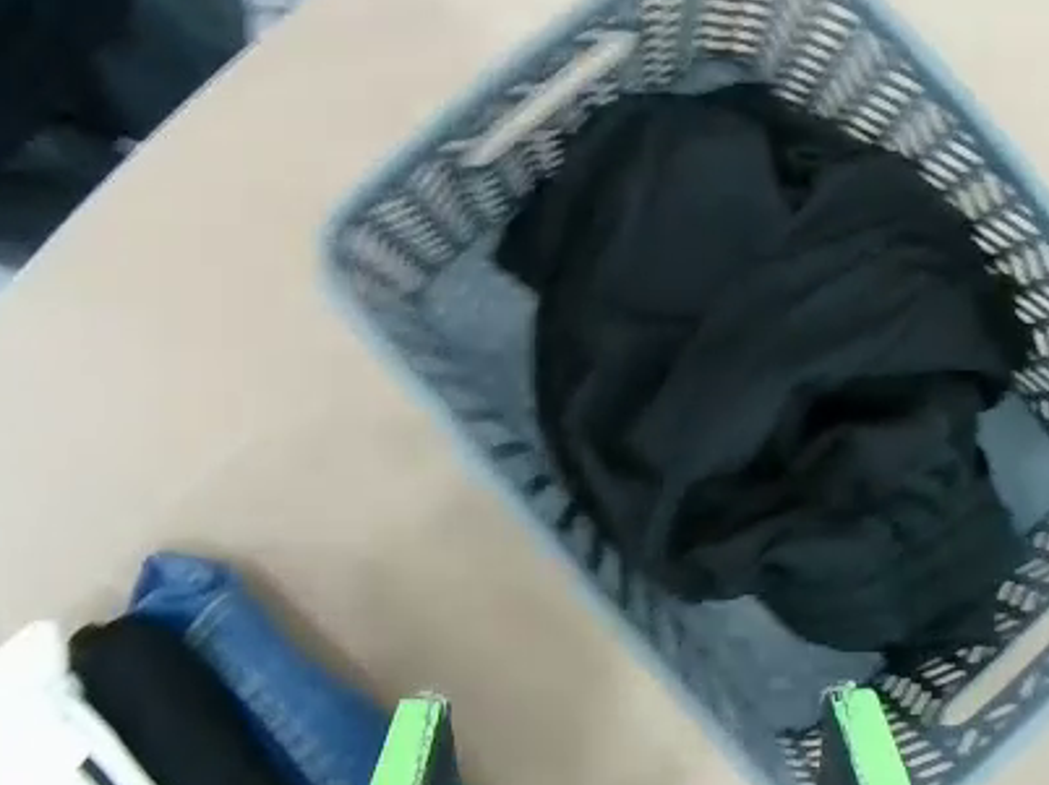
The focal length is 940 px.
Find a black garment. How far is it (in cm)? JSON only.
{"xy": [778, 329], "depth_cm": 29.9}
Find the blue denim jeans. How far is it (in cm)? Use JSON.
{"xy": [319, 726], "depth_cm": 36.6}
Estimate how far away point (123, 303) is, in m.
0.42
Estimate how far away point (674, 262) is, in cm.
35.9
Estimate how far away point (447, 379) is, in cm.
35.7
